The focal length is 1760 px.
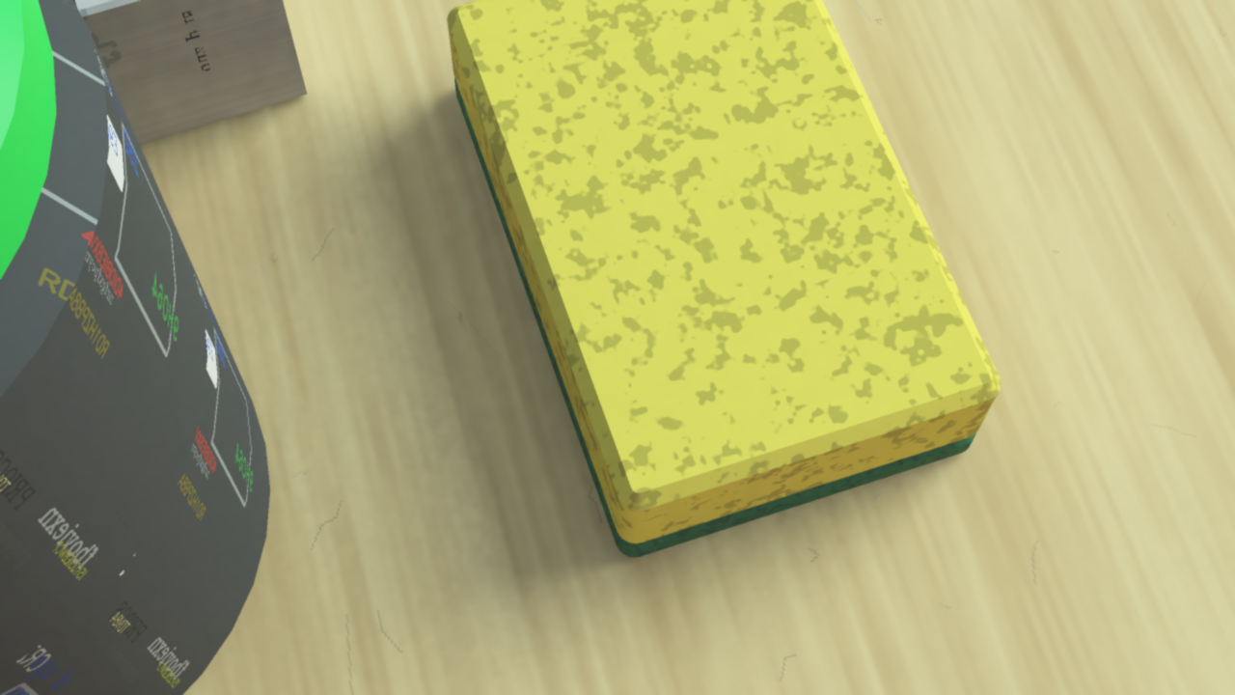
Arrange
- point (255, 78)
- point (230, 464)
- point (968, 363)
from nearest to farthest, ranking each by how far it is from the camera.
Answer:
point (230, 464), point (968, 363), point (255, 78)

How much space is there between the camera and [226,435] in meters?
0.241

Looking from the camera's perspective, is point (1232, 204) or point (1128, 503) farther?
point (1232, 204)

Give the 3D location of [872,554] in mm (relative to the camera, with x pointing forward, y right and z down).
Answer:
(278, 40, 33)

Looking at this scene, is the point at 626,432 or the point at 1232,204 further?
the point at 1232,204

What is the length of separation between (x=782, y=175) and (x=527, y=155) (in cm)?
4.0

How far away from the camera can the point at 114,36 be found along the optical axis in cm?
27.9

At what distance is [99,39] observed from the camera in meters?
0.278

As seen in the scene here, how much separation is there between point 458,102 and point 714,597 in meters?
0.099

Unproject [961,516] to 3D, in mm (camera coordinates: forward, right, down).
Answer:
(281, 55, 27)

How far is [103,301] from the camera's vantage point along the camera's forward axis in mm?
184

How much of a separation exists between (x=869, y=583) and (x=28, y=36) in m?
0.159

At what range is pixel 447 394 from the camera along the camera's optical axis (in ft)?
0.946

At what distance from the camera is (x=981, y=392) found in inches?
10.38

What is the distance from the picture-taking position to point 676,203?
0.904 feet

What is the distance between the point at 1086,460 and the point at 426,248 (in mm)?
115

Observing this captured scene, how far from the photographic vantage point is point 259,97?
0.307 meters
